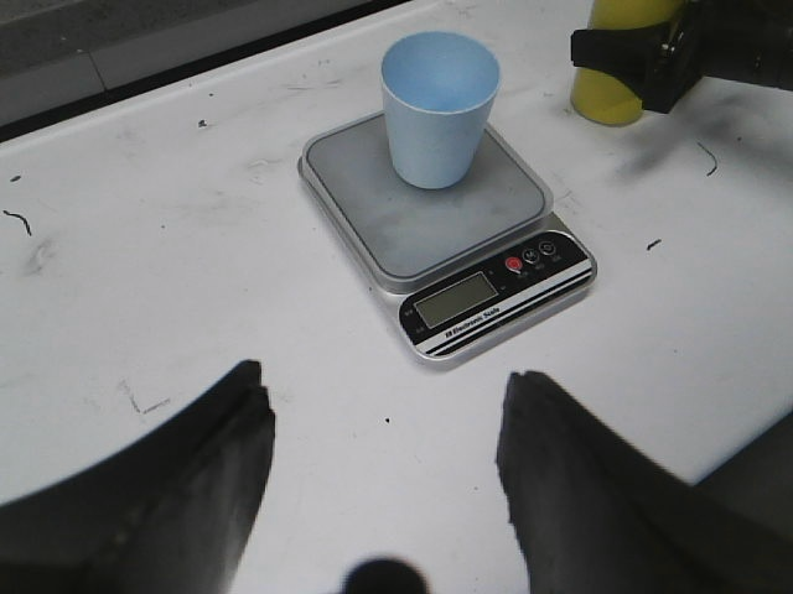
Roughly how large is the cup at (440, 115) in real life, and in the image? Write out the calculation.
Actual size ~ 10.1 cm
Edges: (440, 31), (440, 187)
Size in pixels = 187 - 31 = 156 px
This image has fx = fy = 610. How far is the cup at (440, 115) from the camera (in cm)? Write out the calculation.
Distance = focal length * actual size / size in pixels = 610 * 10.1 / 156 = 39.5 cm
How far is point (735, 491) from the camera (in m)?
0.36
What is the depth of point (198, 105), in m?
0.52
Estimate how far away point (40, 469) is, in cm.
35.5
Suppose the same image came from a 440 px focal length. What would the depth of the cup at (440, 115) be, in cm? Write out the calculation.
Distance = focal length * actual size / size in pixels = 440 * 10.1 / 156 = 28.5 cm
